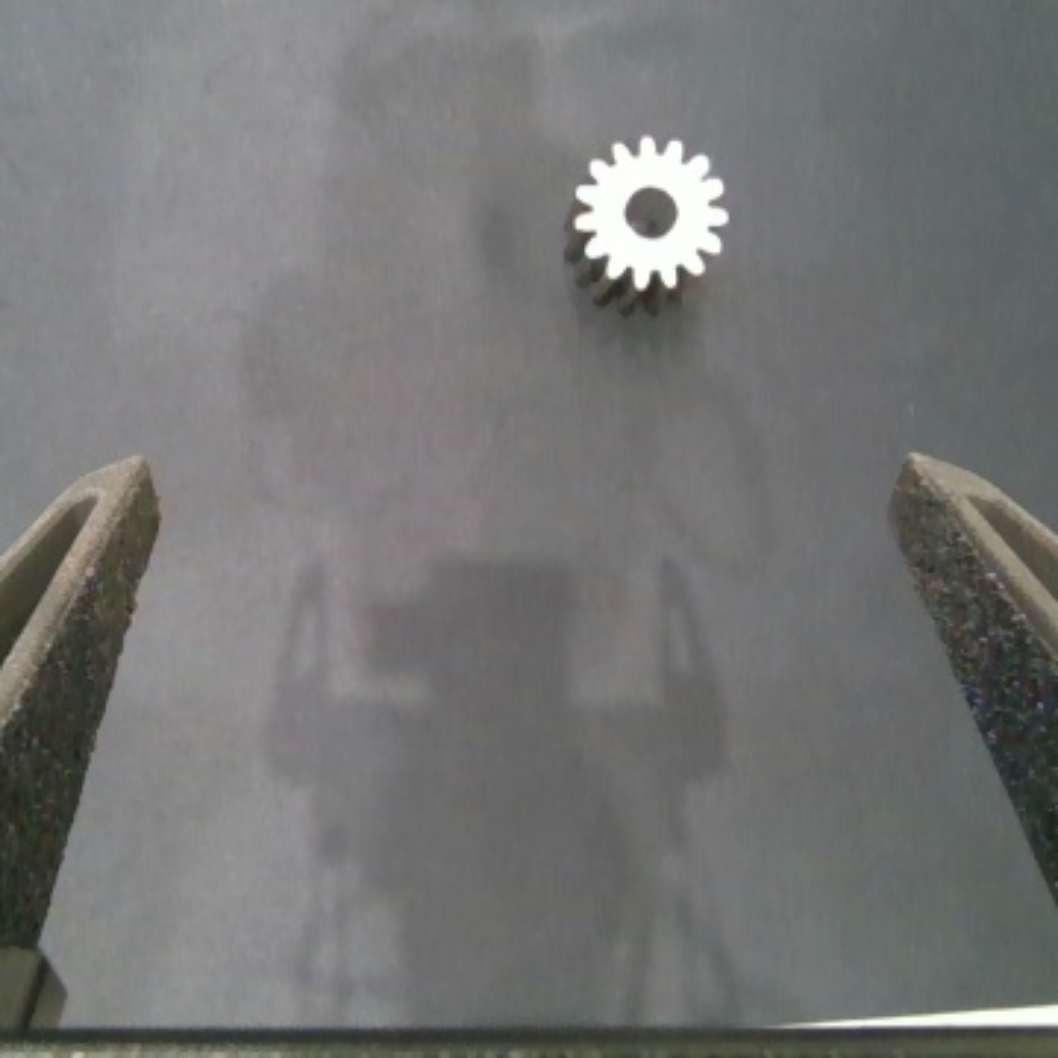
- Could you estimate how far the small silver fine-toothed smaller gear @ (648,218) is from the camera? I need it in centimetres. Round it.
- Depth: 27 cm.
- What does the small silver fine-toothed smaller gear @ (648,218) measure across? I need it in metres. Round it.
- Something like 0.04 m.
